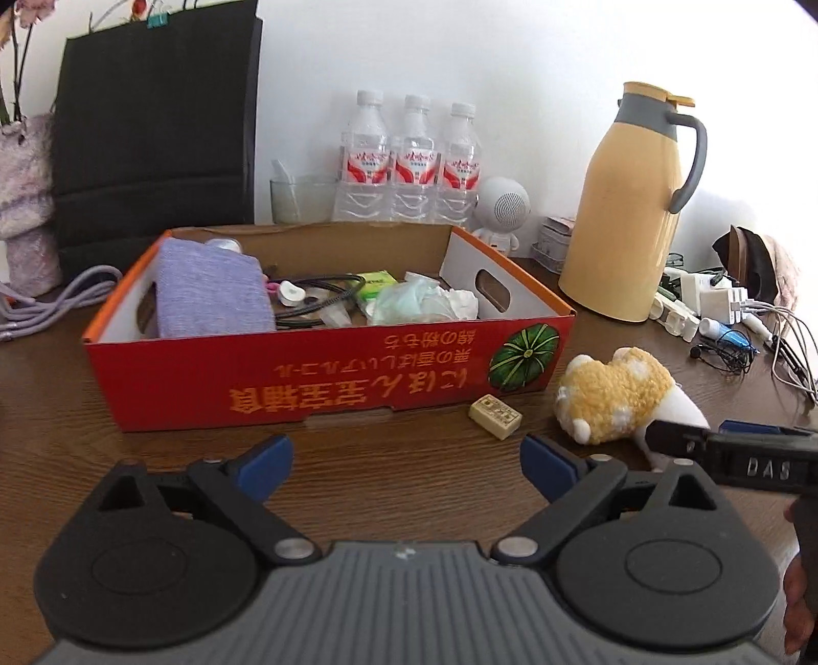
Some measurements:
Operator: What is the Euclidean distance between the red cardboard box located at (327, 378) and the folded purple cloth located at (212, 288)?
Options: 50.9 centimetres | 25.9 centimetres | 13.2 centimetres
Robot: 13.2 centimetres
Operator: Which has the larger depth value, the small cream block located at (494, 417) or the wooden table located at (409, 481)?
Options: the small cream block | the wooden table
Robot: the small cream block
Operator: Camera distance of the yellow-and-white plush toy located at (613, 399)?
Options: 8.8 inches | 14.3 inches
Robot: 8.8 inches
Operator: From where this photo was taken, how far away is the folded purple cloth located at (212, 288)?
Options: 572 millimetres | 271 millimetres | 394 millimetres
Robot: 271 millimetres
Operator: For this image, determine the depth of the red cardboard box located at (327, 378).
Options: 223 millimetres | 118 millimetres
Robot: 223 millimetres
